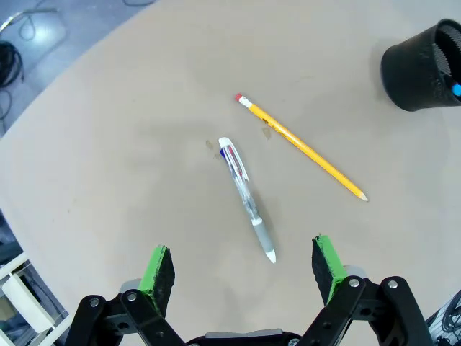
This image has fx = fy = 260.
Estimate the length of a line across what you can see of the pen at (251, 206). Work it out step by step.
Physical span ≈ 13.9 cm
Edges: (222, 137), (275, 259)
Span in the image = √((275 - 222)² + (259 - 137)²) = 133 px
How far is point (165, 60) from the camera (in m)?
0.23
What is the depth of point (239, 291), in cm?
28.7
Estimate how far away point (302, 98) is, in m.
0.24
